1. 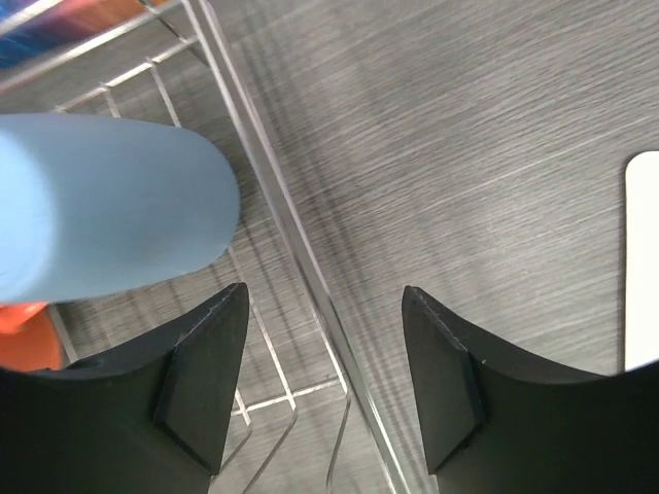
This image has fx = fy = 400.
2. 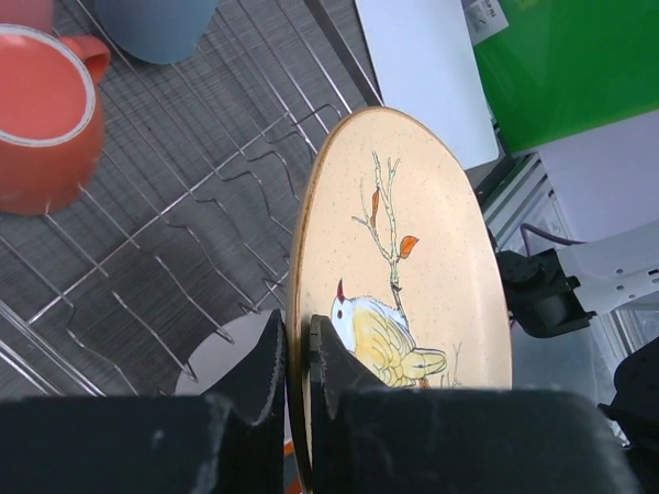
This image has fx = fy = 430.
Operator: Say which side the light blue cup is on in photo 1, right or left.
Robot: left
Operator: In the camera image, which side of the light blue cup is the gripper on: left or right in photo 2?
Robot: right
